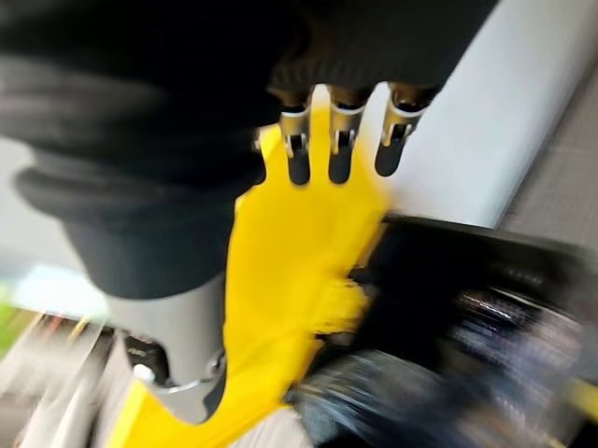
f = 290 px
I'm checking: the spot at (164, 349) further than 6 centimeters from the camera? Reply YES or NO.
YES.

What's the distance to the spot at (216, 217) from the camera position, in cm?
7.0

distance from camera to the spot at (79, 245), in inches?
2.7

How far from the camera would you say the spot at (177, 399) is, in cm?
10.2

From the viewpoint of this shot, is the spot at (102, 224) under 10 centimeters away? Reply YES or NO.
YES.

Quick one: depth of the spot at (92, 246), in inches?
2.6

